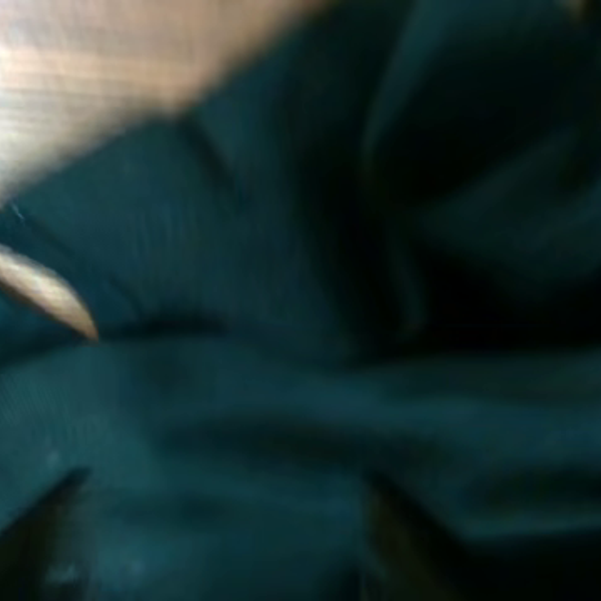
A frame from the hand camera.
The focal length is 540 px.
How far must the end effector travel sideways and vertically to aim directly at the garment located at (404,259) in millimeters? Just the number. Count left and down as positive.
[-44, -22]

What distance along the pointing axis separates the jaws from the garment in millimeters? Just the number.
56

